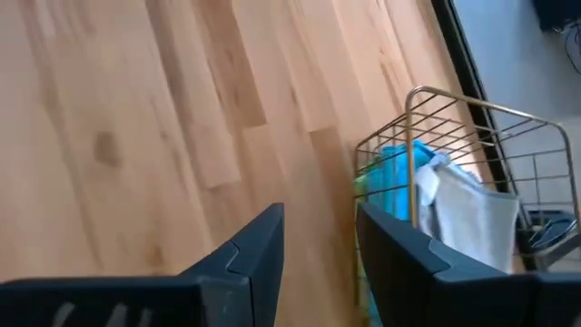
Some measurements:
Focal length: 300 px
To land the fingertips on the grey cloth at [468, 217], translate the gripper 185 mm right, 114 mm down and 190 mm forward.
